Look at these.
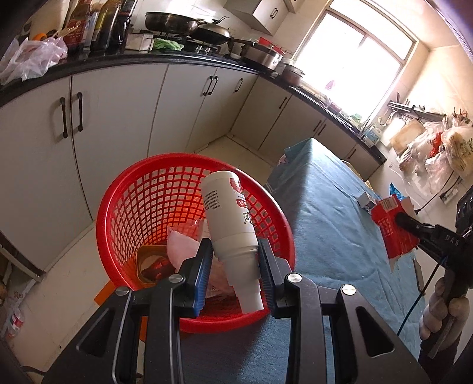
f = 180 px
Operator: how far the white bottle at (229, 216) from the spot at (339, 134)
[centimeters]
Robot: 167.2 cm.
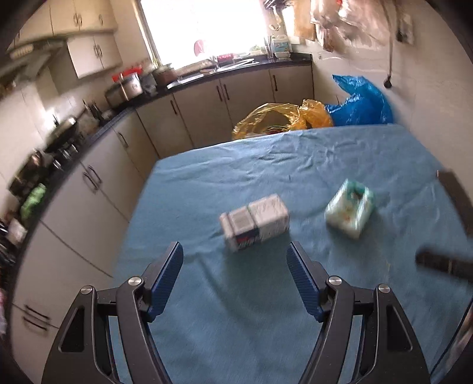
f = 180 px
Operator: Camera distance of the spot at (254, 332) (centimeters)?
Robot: 14.5 cm.
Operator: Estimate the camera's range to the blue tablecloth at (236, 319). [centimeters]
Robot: 15.9 cm.
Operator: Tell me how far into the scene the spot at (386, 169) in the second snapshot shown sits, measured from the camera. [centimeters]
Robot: 24.9 cm.
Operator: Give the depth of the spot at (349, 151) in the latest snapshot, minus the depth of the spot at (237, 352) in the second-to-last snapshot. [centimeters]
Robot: 19.2 cm.
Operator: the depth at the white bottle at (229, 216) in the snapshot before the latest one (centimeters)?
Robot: 11.3 cm.
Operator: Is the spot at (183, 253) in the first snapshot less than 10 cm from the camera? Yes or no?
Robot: No.
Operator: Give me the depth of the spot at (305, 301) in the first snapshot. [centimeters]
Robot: 6.2 cm.
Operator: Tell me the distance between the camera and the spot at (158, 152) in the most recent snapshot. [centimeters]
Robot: 151.5 cm.
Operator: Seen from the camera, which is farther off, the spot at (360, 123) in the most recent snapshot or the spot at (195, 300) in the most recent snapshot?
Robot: The spot at (360, 123) in the most recent snapshot.
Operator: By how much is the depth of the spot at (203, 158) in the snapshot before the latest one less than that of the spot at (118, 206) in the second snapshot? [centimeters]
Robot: 70.9 cm.
